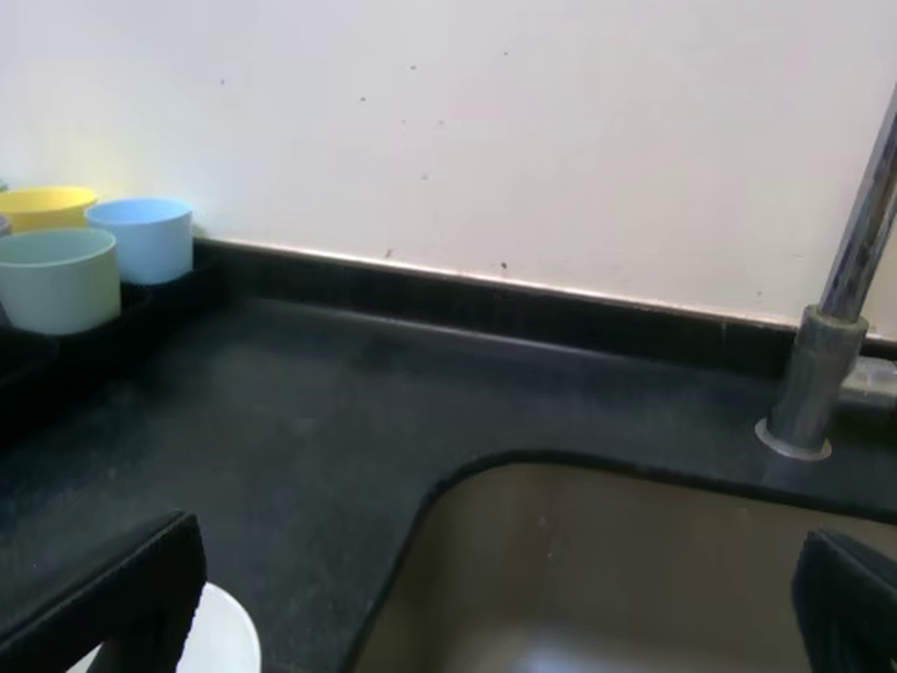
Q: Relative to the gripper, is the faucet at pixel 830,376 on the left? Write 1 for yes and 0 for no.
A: 0
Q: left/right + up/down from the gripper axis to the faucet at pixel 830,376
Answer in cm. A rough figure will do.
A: 20 cm to the right; 12 cm down.
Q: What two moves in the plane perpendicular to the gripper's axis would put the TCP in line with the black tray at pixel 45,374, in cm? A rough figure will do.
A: 28 cm to the left; 11 cm down.
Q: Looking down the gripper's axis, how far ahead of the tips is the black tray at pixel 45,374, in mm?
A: 229 mm.
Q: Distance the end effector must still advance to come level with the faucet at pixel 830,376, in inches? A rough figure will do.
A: 10 in.
